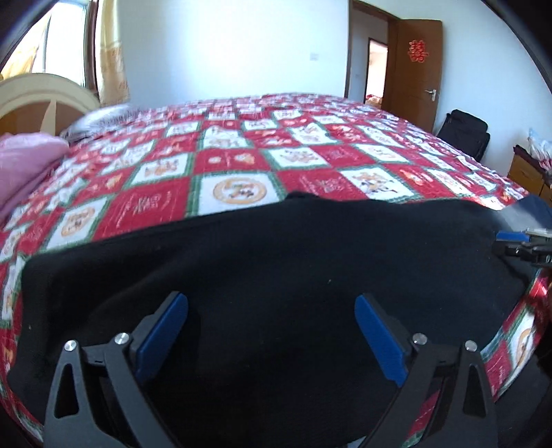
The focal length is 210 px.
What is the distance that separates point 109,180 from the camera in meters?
0.24

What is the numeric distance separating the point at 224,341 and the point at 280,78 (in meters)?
2.47

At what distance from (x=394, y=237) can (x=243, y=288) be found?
0.373 ft

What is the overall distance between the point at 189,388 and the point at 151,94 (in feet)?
8.13

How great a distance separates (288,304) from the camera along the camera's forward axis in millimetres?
107

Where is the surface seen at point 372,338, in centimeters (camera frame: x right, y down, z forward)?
(4.7, 4.7, 8.0)

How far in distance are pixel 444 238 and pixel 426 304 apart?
0.252 ft

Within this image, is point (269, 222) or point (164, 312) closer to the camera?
point (164, 312)

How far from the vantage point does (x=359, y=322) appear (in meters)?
0.10

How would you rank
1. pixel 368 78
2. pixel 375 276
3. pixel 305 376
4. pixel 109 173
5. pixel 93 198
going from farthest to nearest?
pixel 368 78 → pixel 109 173 → pixel 93 198 → pixel 375 276 → pixel 305 376

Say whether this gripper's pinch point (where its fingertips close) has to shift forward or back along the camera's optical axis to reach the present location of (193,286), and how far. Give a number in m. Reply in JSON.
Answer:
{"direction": "back", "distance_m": 0.021}

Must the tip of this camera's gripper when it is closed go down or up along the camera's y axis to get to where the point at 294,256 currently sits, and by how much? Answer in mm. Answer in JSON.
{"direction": "up", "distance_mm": 22}

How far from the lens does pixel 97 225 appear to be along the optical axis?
0.16 m

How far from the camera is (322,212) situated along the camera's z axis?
147 millimetres

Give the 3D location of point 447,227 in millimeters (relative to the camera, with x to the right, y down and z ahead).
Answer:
(170, -8, 148)

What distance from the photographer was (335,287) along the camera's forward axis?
11.4cm

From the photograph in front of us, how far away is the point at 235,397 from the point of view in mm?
74

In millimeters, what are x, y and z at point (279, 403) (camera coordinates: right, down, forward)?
(5, 76, 73)

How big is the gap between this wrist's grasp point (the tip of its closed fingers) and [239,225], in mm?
46

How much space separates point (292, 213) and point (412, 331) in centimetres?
11.2

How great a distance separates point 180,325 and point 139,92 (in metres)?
2.48

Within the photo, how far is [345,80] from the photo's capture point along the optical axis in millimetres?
1921

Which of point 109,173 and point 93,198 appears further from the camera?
point 109,173

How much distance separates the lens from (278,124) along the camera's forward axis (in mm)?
463

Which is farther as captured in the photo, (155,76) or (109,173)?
(155,76)

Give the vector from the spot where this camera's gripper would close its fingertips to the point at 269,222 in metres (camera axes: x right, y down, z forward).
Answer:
(0.000, -0.043, 0.010)

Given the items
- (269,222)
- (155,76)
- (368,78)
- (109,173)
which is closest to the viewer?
(269,222)
